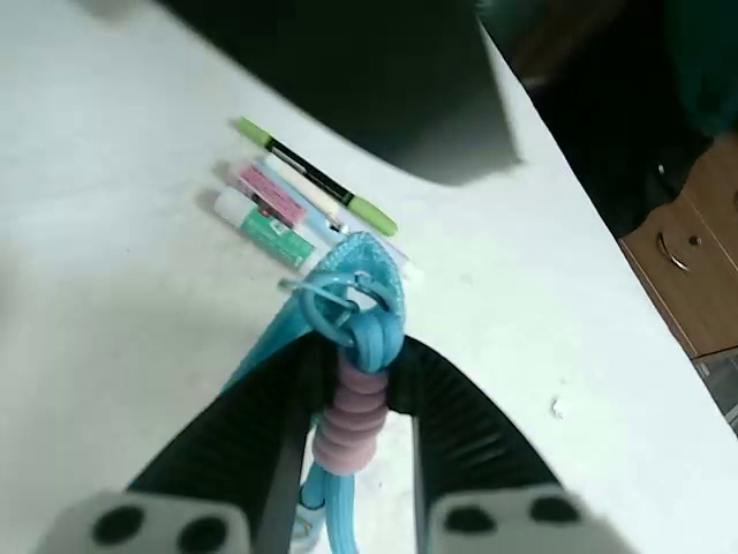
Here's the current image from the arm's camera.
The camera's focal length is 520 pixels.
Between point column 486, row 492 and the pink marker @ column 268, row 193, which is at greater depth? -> pink marker @ column 268, row 193
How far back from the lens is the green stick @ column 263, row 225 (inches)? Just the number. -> 11.6
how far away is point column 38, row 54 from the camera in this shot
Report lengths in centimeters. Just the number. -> 27.9
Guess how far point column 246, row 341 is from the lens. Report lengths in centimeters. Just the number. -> 28.0
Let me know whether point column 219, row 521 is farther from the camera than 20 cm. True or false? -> False.
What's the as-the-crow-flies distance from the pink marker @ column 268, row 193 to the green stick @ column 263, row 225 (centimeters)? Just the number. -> 2.0
